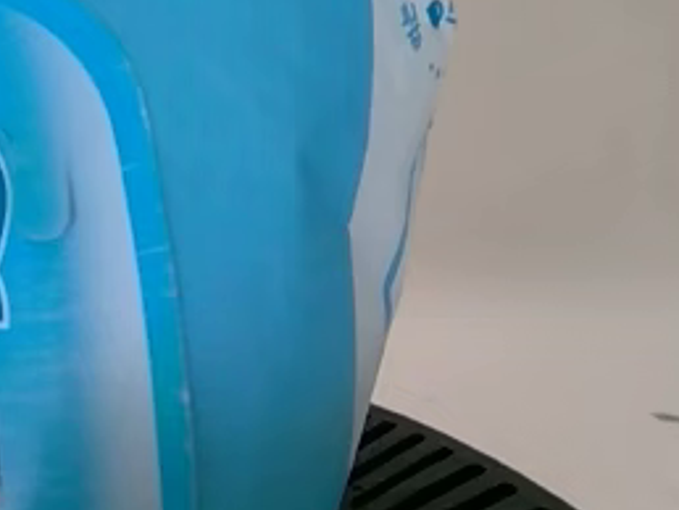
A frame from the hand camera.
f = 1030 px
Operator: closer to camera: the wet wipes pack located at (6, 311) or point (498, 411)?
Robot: The wet wipes pack located at (6, 311).
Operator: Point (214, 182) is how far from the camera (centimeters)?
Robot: About 8.2 centimeters.
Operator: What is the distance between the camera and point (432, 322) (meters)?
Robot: About 0.296 meters.
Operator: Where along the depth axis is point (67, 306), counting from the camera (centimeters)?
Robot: About 7.8 centimeters.
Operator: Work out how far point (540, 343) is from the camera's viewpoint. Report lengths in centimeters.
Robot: About 30.1 centimeters.
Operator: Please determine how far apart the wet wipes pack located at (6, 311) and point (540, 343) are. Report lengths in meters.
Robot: About 0.239 meters.
